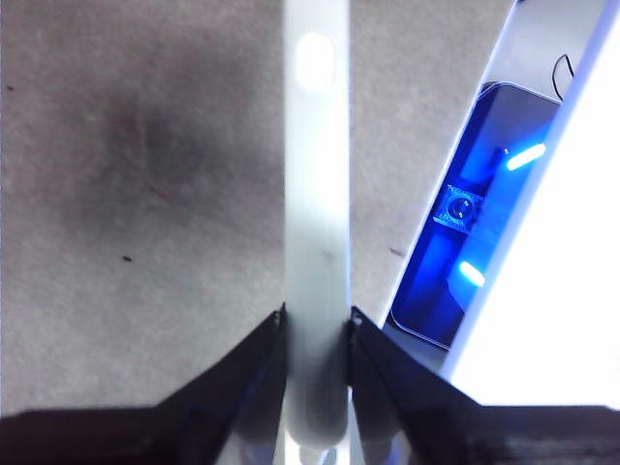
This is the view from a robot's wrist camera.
> Is point (x=506, y=134) more remote from the camera than point (x=244, y=425)?
Yes.
> Where along the depth axis is point (x=160, y=370), counting from the camera? Use centimeters. Leave out the unit.
26.5
> How far apart are point (x=95, y=184) and point (x=4, y=85) in real space, point to point? Use centimeters. Leave out the unit.
8.0
> More than 6 cm between the camera and point (x=349, y=381)?
Yes.
> What's the z-distance of point (x=4, y=85) from the camera? Use centimeters. Leave out the unit.
25.9
> Guess how far point (x=95, y=184) is from the lens. Use centimeters. Leave out the unit.
26.0
> Can you tell if point (x=225, y=236) is more than 50 cm away from the camera?
No.
